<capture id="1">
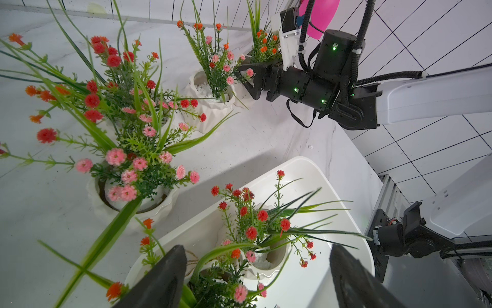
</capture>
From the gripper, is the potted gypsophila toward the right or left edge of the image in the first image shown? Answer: Left.
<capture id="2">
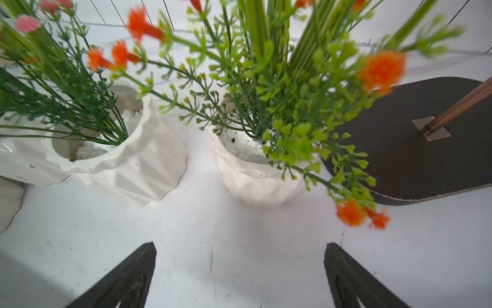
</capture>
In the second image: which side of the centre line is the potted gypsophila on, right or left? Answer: Left.
